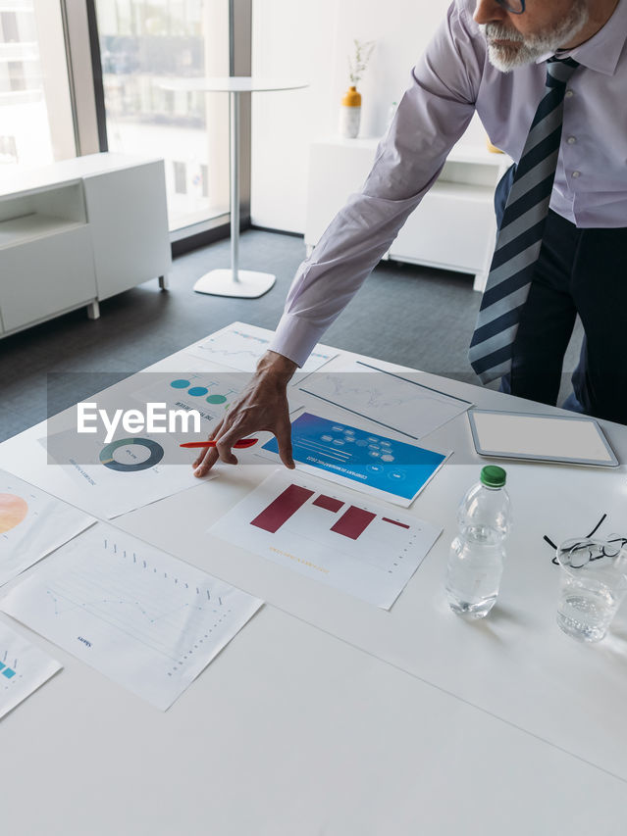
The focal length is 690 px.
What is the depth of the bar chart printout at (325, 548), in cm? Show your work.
Endpoints: (246, 495), (416, 570)
True size ≈ 30.4 cm
Size in pixels = √((416 - 246)² + (570 - 495)²) = 186 px
Depth = focal length · true size / size in pixels = 690 · 30.4 / 186 = 112.8 cm
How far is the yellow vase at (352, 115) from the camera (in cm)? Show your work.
Endpoints: (352, 85), (351, 139)
True size ≈ 34.7 cm
Size in pixels = √((352 - 351)² + (139 - 85)²) = 54 px
Depth = focal length · true size / size in pixels = 690 · 34.7 / 54 = 443.4 cm
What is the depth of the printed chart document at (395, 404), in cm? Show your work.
Endpoints: (298, 384), (471, 406)
True size ≈ 38.9 cm
Size in pixels = √((471 - 298)² + (406 - 384)²) = 174 px
Depth = focal length · true size / size in pixels = 690 · 38.9 / 174 = 154.3 cm
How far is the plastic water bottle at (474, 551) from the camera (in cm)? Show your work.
Endpoints: (493, 464), (466, 618)
True size ≈ 23.1 cm
Size in pixels = √((493 - 466)² + (618 - 464)²) = 156 px
Depth = focal length · true size / size in pixels = 690 · 23.1 / 156 = 102.2 cm
